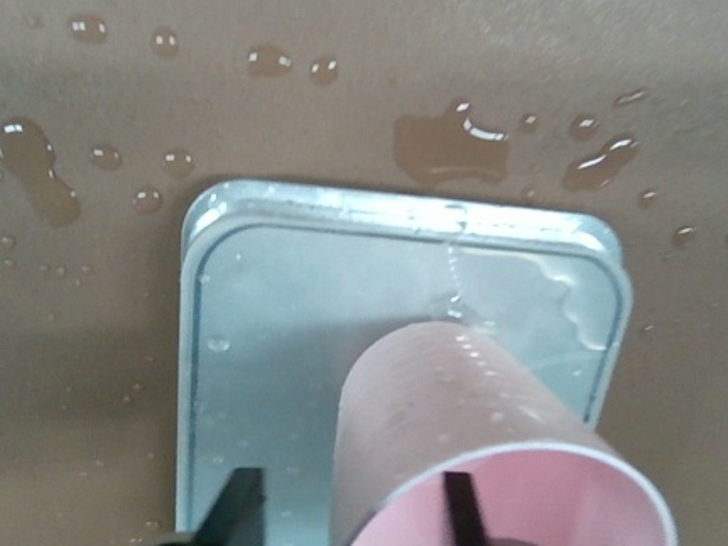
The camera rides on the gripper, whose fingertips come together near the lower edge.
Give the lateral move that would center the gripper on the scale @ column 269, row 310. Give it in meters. For the scale @ column 269, row 310: 0.026 meters left.
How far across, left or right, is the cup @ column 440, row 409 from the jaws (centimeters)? I'd say 2.1 centimeters right.
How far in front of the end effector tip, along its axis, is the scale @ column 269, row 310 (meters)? Still 0.036 meters.
